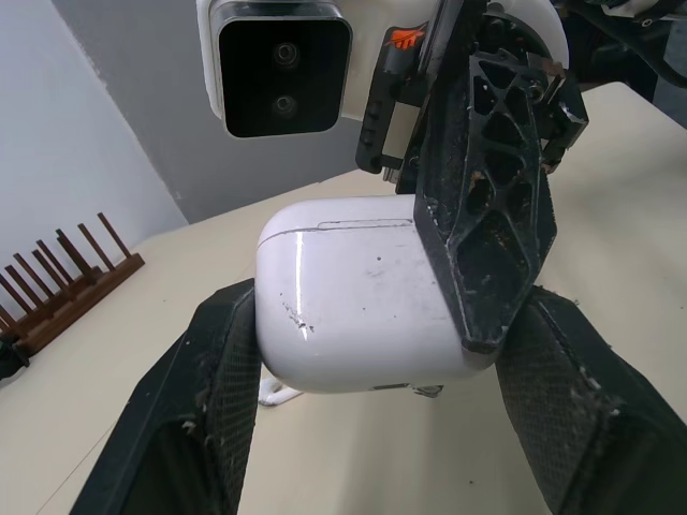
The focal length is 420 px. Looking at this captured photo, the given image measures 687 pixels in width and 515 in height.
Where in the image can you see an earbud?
[278, 393]

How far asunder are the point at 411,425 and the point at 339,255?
0.424 ft

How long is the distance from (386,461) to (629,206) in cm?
22.6

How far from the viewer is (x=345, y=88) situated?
0.14 m

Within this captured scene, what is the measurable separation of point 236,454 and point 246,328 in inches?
0.88

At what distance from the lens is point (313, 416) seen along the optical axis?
218mm

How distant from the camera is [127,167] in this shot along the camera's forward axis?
0.84 metres

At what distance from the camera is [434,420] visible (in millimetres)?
185

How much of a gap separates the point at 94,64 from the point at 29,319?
1.724ft

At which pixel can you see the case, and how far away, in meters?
[354, 300], 0.081 meters

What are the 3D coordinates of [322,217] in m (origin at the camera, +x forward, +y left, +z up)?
(0.094, 0.005, 0.009)

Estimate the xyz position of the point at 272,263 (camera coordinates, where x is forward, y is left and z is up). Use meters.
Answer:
(0.088, 0.015, -0.001)

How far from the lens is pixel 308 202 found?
0.10 meters

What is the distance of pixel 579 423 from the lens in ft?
0.20

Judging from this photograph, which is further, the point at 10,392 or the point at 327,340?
the point at 10,392

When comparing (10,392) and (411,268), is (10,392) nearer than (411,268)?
No

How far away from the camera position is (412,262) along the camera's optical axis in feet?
0.28

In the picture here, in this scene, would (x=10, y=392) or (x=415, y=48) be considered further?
(x=10, y=392)

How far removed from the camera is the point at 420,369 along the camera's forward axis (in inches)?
3.11
